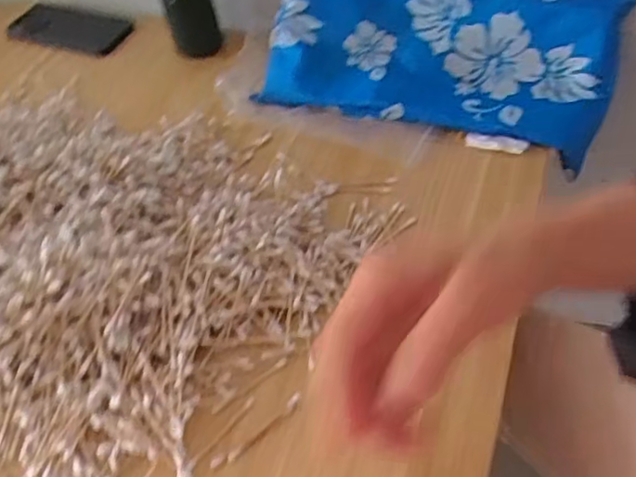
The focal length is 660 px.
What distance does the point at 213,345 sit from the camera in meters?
0.541

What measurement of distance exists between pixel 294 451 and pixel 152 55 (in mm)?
480

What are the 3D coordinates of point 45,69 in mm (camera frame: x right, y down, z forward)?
(-304, -192, 764)

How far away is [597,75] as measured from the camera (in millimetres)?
605

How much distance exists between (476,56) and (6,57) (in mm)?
547

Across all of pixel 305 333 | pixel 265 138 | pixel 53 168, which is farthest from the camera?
pixel 265 138

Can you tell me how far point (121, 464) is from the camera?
487 mm

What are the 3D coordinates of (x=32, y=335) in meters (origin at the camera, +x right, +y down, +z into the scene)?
(-0.210, 0.071, 0.507)

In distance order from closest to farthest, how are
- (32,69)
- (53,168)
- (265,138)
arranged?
(53,168)
(265,138)
(32,69)

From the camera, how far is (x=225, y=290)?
1.783 feet

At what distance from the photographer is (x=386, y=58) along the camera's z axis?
65.4 cm

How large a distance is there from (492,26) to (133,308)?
1.362 feet

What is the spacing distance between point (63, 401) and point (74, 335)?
48mm

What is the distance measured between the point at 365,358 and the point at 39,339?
330 mm

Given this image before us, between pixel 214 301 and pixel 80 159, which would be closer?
pixel 214 301

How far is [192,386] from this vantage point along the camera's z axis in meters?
0.523

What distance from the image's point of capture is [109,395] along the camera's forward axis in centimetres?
50.7

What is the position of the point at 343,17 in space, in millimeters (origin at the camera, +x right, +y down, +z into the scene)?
(27, -222, 652)

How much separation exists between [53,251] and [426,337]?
1.209 ft

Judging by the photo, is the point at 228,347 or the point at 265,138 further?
the point at 265,138

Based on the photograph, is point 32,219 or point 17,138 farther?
point 17,138

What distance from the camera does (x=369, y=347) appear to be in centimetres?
27.1

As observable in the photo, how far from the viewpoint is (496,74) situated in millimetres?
636
